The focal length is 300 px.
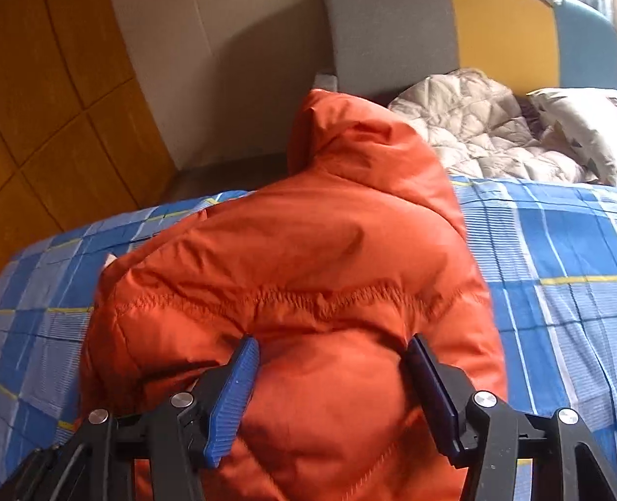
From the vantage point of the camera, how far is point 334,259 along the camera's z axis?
0.383 ft

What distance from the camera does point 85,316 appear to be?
0.321m

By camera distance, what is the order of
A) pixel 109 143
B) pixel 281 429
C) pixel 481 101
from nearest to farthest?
pixel 281 429 → pixel 481 101 → pixel 109 143

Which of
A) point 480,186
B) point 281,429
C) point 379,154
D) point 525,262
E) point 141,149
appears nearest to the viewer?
point 281,429

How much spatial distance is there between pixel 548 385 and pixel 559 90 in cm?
80.3

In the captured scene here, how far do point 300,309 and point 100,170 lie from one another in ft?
4.150

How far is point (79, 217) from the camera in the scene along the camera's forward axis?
89.6 centimetres

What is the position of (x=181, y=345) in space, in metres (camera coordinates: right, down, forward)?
(-0.050, 0.036, 0.107)

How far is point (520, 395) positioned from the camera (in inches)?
6.18

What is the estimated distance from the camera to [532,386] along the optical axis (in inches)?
6.22

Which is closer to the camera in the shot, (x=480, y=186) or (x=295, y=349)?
(x=295, y=349)

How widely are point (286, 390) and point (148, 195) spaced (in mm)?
1458

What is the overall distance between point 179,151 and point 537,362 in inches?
63.52

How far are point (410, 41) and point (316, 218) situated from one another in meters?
0.838

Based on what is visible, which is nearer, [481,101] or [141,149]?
[481,101]

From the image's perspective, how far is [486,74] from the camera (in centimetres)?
67.5

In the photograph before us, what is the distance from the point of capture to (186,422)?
65mm

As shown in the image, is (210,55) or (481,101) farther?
(210,55)

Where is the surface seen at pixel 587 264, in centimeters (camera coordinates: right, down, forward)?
(27.6, 0.9, 20.5)

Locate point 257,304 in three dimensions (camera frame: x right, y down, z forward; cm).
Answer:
(-2.1, 2.2, 11.8)

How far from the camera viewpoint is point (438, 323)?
11.0 cm

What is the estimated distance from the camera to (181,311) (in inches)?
4.56

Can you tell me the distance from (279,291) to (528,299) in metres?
0.218
